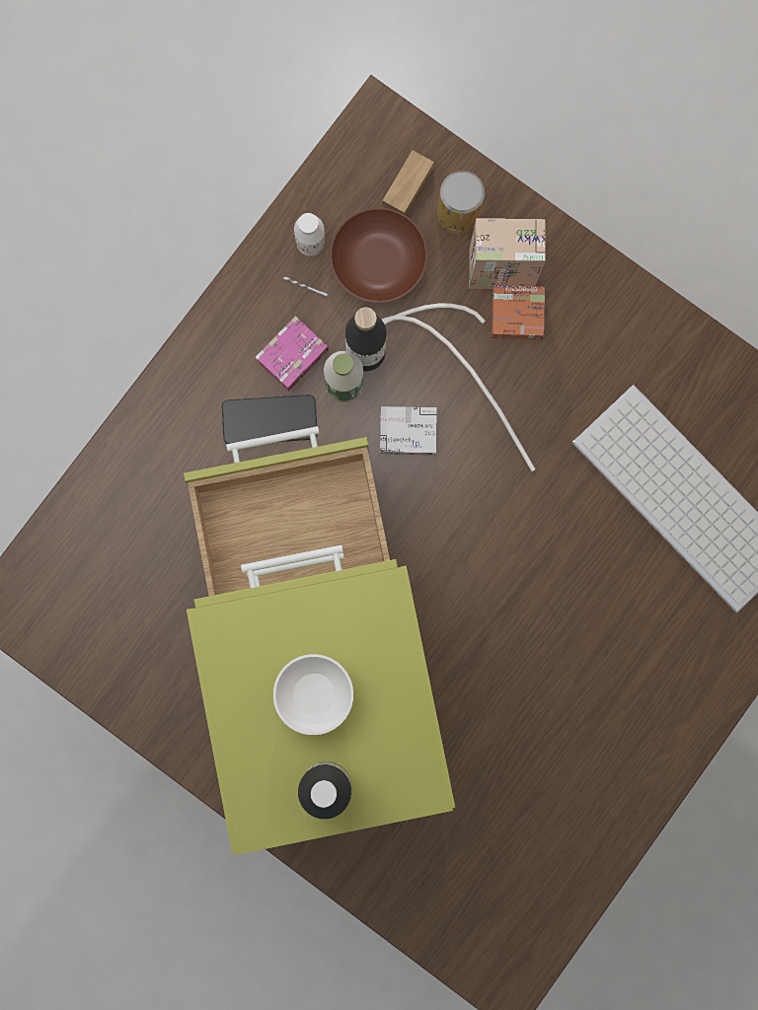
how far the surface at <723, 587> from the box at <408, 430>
0.53 m

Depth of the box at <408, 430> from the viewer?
2.47 m

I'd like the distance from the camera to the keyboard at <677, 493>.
2.47 m

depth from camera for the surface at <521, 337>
2.50 m

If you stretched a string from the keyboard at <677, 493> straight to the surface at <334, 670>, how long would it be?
0.70 m

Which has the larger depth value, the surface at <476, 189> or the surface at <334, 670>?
The surface at <476, 189>

